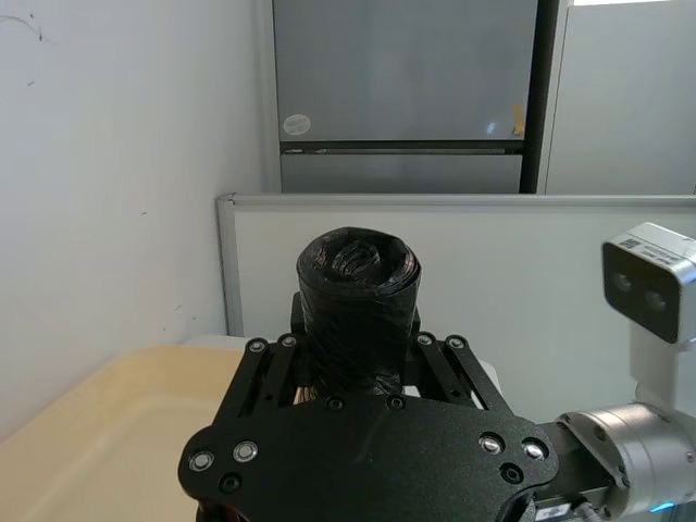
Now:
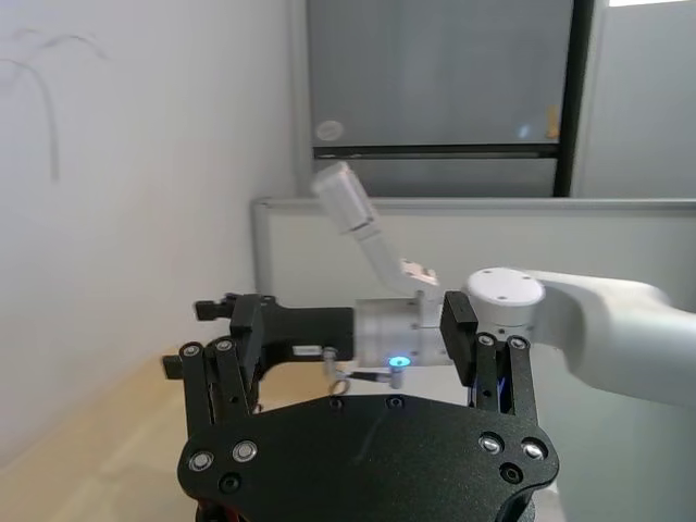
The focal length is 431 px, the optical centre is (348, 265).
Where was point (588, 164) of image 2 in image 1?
[553, 162]
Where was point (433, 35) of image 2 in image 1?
[401, 30]
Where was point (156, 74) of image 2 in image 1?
[109, 63]
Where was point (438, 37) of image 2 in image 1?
[406, 32]
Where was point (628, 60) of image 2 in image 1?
[589, 60]
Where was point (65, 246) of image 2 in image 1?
[8, 248]
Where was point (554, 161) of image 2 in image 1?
[519, 158]
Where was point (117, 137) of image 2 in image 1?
[67, 130]
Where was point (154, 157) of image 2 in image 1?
[110, 151]
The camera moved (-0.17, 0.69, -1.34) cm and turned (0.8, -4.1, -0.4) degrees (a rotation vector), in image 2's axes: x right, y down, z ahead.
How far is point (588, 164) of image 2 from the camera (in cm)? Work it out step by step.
In image 1: (553, 162)
Lens distortion: small
With the camera's turn undone = (553, 162) rotated by (-0.8, 4.1, 0.4) degrees = (592, 166)
Parallax in x = 592 - 588 = 4 px, too small to triangulate
Estimated depth ~ 100.8 cm
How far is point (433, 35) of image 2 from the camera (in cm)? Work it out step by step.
In image 1: (401, 30)
Lens distortion: small
With the camera's turn undone = (401, 30) rotated by (-0.8, 4.1, 0.4) degrees = (434, 36)
Parallax in x = 434 - 433 = 1 px, too small to triangulate
Estimated depth ~ 100.8 cm
